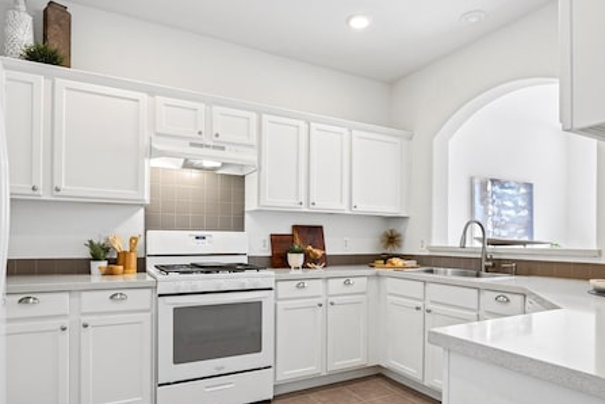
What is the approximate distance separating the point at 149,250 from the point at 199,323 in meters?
0.75

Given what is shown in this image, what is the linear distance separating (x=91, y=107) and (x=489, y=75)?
2868 mm

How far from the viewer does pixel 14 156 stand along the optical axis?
2617 mm

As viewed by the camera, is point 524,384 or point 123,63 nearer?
point 524,384

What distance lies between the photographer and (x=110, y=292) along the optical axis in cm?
251

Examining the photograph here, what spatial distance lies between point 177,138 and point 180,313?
122 cm

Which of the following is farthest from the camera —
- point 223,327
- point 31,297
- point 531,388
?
point 223,327

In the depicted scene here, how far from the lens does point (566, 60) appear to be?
85 centimetres

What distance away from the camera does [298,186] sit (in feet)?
11.4

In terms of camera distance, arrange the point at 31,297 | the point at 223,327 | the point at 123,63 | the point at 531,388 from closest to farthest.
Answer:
the point at 531,388
the point at 31,297
the point at 223,327
the point at 123,63

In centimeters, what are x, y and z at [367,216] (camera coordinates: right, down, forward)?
(65, 15, 406)

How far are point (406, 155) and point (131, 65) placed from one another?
245 cm

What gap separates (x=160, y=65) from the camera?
3.39 meters

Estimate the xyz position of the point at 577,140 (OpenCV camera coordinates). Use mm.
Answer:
(3716, -827, 5443)

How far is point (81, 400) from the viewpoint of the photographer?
2376 mm

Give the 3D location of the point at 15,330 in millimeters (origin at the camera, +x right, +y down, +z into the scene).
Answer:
(-1507, 683, 2269)

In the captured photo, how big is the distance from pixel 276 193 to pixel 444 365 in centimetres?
246

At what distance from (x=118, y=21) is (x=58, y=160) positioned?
47.8 inches

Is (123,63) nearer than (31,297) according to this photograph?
No

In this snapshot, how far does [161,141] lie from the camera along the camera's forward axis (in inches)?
116

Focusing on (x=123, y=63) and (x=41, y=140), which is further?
(x=123, y=63)

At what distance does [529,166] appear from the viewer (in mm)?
5197

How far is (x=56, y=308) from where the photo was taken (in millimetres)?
2365
